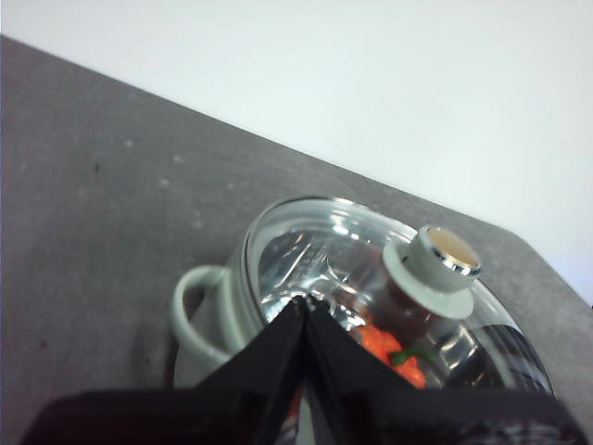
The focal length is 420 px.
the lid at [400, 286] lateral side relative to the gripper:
right
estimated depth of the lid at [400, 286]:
26.4 centimeters
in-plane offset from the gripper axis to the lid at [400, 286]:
6.0 centimeters right, then 5.9 centimeters down
